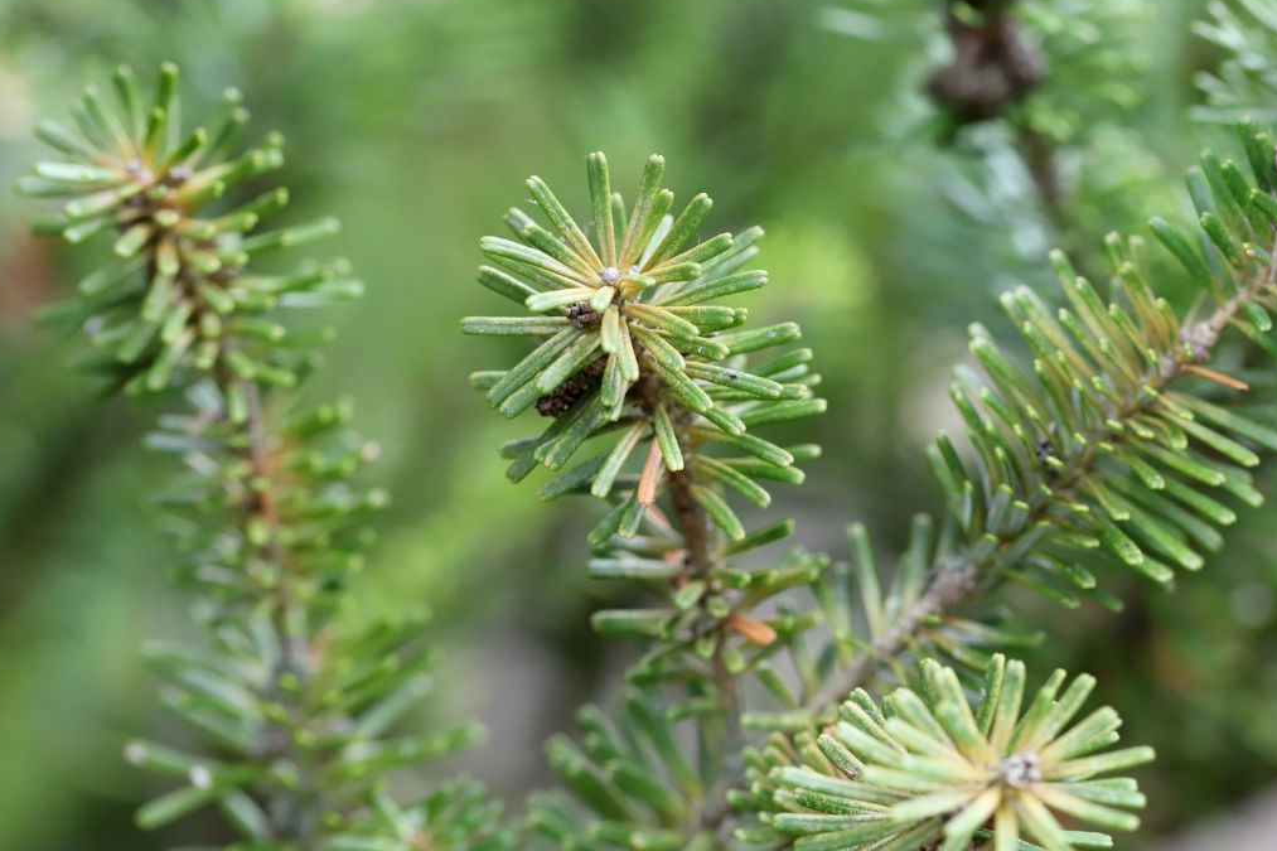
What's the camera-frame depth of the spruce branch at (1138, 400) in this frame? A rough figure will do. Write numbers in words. twenty-three centimetres
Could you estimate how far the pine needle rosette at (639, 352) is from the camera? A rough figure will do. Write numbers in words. twenty-one centimetres
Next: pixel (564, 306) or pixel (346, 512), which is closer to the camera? pixel (564, 306)
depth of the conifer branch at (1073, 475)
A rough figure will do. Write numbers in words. twenty-three centimetres
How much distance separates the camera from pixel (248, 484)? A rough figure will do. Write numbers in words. twenty-six centimetres
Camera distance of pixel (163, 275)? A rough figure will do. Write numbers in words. twenty-four centimetres
